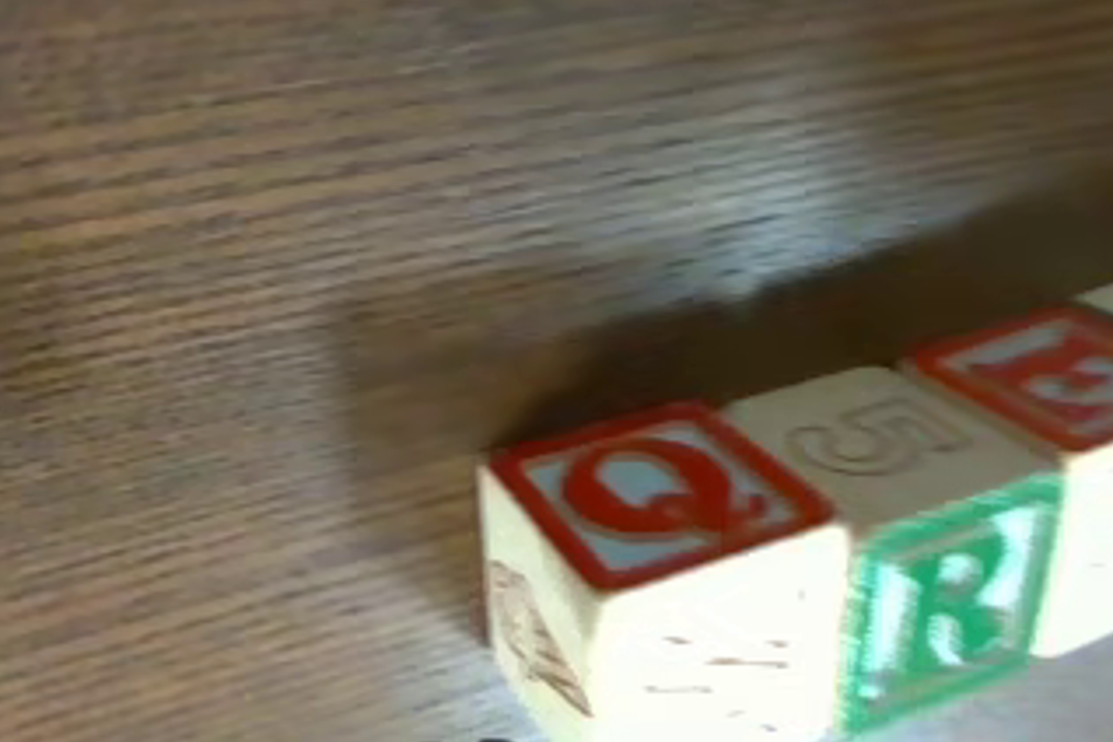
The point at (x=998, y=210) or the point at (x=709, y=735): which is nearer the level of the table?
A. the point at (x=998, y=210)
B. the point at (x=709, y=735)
A. the point at (x=998, y=210)
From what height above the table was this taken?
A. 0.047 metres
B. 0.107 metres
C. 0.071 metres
B. 0.107 metres
